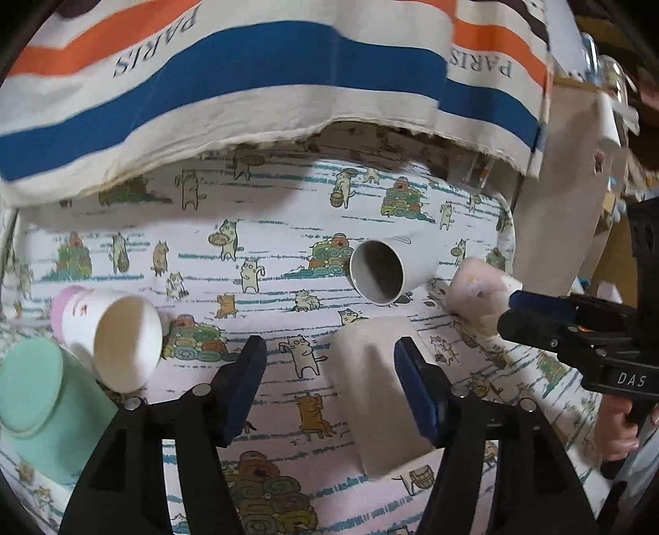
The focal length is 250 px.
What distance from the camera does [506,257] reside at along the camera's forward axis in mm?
464

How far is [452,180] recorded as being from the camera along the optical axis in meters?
0.41

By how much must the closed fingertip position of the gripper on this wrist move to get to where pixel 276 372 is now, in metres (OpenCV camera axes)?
(-0.044, 0.049, 0.073)

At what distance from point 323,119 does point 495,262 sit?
0.49 m

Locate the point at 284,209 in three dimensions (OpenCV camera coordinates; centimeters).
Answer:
(-5.5, -8.4, 31.3)

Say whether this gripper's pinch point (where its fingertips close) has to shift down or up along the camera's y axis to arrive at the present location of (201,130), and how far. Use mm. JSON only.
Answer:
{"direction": "up", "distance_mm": 150}

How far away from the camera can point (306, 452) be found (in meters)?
0.14

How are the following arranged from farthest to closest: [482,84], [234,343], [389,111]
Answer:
[482,84] > [389,111] > [234,343]

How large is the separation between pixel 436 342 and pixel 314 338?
142 mm

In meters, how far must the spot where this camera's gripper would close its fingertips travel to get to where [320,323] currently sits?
0.14

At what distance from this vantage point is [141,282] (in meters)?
0.26

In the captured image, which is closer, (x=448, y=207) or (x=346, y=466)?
(x=346, y=466)

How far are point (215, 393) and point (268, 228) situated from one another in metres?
0.27

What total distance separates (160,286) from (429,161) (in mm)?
554

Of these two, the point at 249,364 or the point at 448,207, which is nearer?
the point at 249,364

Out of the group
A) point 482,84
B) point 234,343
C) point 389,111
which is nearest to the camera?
point 234,343

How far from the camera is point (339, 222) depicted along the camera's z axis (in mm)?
346

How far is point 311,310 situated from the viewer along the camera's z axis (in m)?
0.29

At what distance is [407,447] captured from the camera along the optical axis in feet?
0.35

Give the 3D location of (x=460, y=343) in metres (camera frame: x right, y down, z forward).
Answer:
(0.161, 0.083, 0.271)

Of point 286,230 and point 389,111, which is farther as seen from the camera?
point 286,230

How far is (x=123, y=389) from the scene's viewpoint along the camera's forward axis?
5.24 inches

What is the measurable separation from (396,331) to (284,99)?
201 millimetres

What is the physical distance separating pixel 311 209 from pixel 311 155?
0.269ft

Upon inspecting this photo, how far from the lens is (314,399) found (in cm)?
18.7

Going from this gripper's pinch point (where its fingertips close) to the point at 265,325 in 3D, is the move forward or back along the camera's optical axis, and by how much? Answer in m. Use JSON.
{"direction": "forward", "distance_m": 0.121}

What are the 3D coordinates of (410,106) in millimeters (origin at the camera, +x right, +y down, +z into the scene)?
(94, -191, 231)
